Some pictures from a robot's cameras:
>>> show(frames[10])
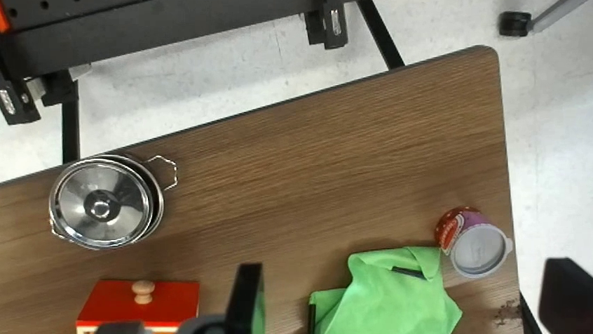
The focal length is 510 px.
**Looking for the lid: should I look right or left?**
left

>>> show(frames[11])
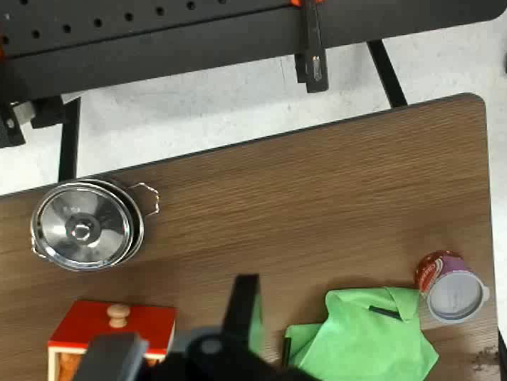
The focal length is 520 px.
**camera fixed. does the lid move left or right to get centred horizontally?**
right

